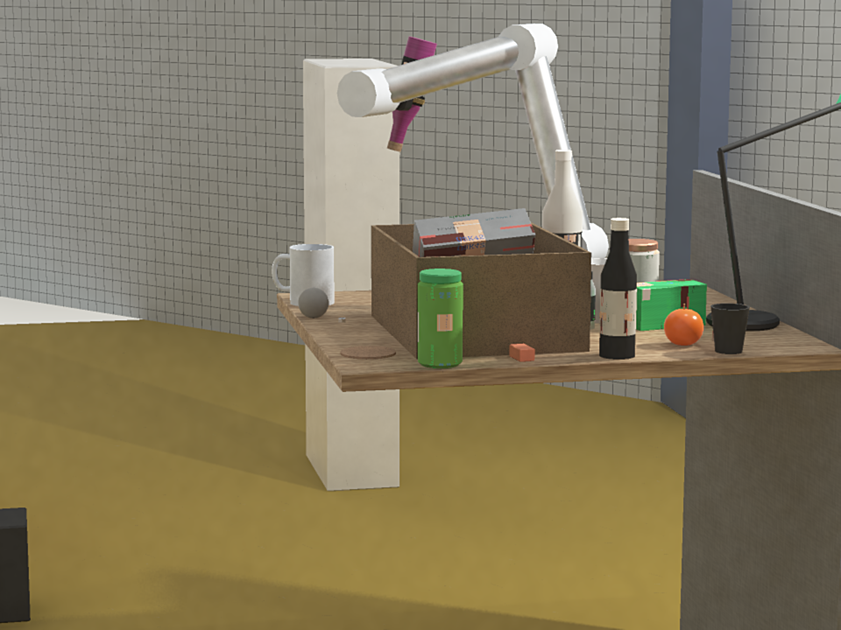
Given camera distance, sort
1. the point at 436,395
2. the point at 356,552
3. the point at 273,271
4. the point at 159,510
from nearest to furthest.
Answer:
the point at 273,271 → the point at 356,552 → the point at 159,510 → the point at 436,395

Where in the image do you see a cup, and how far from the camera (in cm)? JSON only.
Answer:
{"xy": [729, 327], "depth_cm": 319.8}

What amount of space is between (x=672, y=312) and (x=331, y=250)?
717mm

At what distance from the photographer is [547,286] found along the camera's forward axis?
3.194 m

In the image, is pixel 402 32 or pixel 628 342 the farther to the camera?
pixel 402 32

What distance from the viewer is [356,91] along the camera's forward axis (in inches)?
141.29

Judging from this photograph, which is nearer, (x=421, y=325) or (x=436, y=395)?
(x=421, y=325)

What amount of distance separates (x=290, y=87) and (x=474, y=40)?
0.862 meters

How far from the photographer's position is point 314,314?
3.504 metres

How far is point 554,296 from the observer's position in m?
3.200

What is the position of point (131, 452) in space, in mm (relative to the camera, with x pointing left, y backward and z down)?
(856, -5660, 409)

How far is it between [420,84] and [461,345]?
0.721 meters

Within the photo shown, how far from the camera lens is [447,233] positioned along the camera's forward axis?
328.1 centimetres

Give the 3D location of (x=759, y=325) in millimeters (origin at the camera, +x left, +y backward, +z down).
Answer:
(-606, -3408, 18)

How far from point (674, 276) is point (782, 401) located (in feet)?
8.713

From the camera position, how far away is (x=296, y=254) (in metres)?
3.633

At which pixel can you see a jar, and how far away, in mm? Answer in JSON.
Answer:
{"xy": [440, 318], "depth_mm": 3075}

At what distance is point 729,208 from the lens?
3410mm

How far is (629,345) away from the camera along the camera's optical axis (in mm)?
3169
